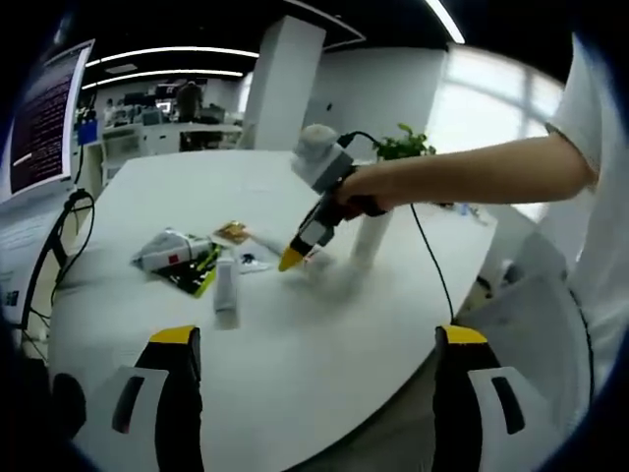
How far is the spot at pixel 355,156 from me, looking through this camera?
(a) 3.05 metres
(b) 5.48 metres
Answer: a
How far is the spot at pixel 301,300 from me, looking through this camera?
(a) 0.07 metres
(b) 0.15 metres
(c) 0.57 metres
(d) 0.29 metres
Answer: d
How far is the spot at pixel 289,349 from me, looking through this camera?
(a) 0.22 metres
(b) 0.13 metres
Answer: a
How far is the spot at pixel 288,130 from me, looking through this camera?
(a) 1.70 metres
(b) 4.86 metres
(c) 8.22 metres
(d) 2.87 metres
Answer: d
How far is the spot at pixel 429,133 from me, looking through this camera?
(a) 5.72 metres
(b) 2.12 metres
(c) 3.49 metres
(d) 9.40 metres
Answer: b
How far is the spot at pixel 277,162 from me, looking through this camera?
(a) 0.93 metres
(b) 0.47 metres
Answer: a
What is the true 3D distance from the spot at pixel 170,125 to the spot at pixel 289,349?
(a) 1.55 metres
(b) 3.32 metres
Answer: b
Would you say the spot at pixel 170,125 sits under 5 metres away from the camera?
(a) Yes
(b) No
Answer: a
